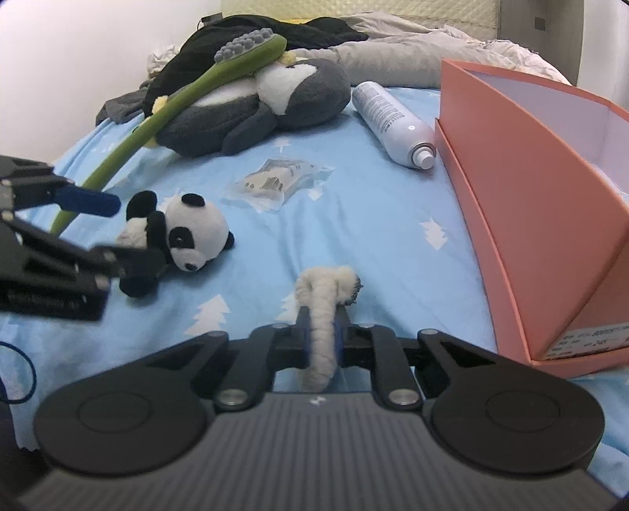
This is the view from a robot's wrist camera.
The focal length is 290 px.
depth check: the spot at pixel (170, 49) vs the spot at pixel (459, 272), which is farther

the spot at pixel (170, 49)

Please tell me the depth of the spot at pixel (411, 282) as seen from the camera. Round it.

roughly 8 inches

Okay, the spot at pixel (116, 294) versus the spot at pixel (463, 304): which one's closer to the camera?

the spot at pixel (463, 304)

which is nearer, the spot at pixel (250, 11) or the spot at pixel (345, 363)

the spot at pixel (345, 363)

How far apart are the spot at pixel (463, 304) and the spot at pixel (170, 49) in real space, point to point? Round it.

roughly 83 inches

